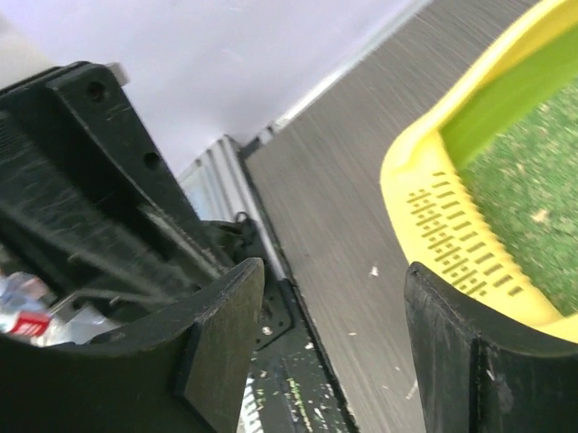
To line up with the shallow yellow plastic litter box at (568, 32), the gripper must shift right.
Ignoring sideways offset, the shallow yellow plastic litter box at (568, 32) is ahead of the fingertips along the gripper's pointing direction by 0.292 m.
